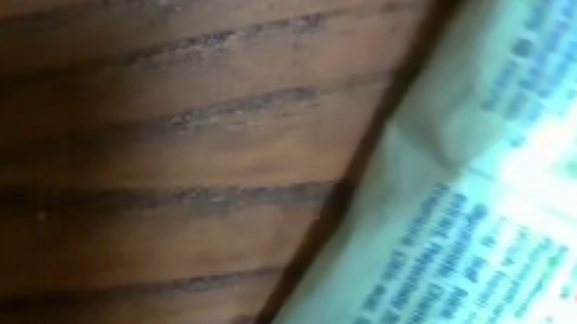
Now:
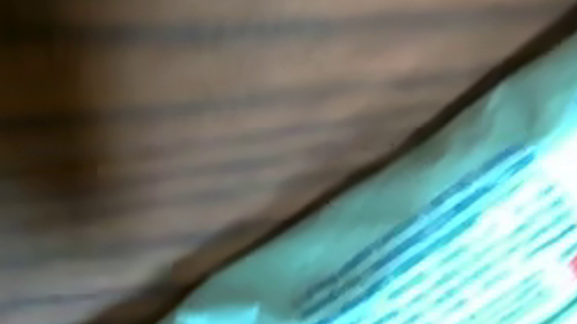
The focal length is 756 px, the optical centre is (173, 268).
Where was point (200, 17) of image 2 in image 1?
[220, 184]
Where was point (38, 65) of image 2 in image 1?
[26, 242]
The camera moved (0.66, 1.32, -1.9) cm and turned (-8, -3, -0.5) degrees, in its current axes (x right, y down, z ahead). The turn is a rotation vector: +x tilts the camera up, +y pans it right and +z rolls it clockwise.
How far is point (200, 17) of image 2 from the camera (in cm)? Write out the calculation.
In image 1: (220, 184)
Lens distortion: small
With the camera's turn undone = (220, 184) rotated by (8, 3, 0.5) degrees = (263, 75)
Shift in x = 263 - 200 = 63 px
Pixels from centre = 263 - 173 = 90 px
Depth = (focal length * move right - pixels from centre * move ahead) / shift = (756 * 0.66 - 90 * (-1.9)) / 63 = (498.96 - (-171)) / 63 = 669.96 / 63 = 10.6 cm
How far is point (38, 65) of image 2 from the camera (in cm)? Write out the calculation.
In image 1: (26, 242)
Lens distortion: small
With the camera's turn undone = (26, 242) rotated by (8, 3, 0.5) degrees = (66, 135)
Shift in y = 135 - 65 = 70 px
Pixels from centre = 135 - 268 = -133 px
Depth = (focal length * move down - pixels from centre * move ahead) / shift = (756 * 1.32 - (-133) * (-1.9)) / 70 = (997.92 - 252.7) / 70 = 745.22 / 70 = 10.6 cm
